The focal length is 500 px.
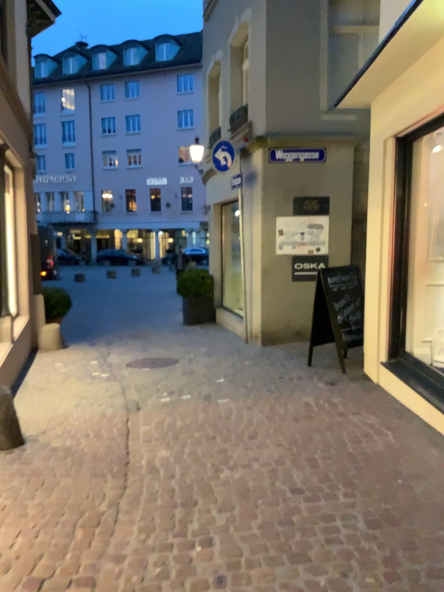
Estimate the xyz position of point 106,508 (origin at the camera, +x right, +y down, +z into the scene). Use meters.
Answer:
(-0.64, 1.23, 2.78)

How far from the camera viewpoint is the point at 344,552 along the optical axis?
7.47 feet

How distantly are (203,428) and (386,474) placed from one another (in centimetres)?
156

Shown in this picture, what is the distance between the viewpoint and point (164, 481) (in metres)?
3.13

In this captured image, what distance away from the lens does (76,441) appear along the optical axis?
3.82 metres

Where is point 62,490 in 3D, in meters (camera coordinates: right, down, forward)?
(-0.96, 1.21, 2.99)

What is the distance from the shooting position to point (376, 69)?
4.29m

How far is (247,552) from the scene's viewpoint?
231 centimetres

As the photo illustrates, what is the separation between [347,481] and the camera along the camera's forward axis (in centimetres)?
301

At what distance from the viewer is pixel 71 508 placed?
2.77 meters

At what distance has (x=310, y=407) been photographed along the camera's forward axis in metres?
4.58

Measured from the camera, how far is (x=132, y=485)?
308 cm

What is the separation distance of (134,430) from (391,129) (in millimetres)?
3502

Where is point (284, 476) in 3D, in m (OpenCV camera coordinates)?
(0.40, 1.18, 3.12)

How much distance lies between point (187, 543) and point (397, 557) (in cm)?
98
